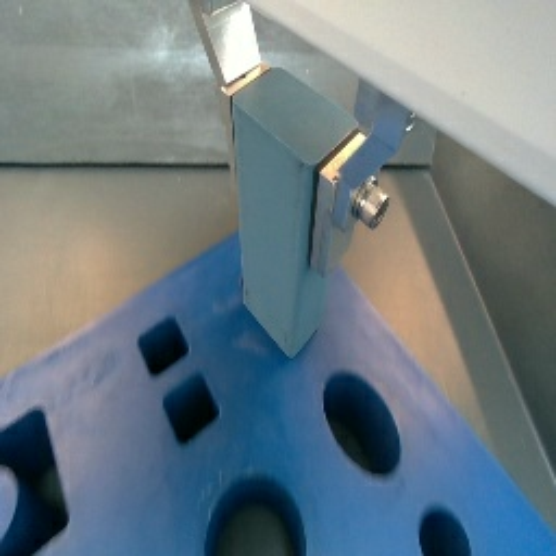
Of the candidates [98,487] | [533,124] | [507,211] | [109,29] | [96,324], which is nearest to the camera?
[533,124]

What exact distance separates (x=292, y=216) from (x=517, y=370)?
216 mm

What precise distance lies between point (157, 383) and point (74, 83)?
0.853 ft

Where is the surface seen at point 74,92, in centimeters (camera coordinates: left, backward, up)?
(18.6, -31.8, 13.2)

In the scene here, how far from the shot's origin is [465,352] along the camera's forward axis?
253 millimetres

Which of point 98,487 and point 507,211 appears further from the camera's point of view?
point 507,211

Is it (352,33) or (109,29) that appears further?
(109,29)

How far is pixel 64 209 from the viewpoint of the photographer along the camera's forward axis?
11.83 inches

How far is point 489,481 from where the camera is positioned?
0.161 m

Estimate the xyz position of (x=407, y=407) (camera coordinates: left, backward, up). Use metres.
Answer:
(-0.071, -0.176, -0.051)

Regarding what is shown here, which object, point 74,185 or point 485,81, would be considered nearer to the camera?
point 485,81

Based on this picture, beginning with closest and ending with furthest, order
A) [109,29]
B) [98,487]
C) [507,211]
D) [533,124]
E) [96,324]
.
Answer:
[533,124], [98,487], [96,324], [507,211], [109,29]

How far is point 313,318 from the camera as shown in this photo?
18.3 centimetres

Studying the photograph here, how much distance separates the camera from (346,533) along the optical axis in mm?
147

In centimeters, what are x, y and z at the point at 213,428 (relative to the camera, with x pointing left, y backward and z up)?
(2.8, -16.7, -5.6)

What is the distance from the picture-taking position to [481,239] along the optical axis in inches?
11.22

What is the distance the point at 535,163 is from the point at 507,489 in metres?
0.149

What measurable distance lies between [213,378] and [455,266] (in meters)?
0.227

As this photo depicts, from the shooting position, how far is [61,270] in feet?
0.883

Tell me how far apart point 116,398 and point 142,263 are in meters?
0.122

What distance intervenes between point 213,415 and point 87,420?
0.206 feet

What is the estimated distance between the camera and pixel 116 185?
12.56 inches

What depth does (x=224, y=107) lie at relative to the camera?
0.424 ft
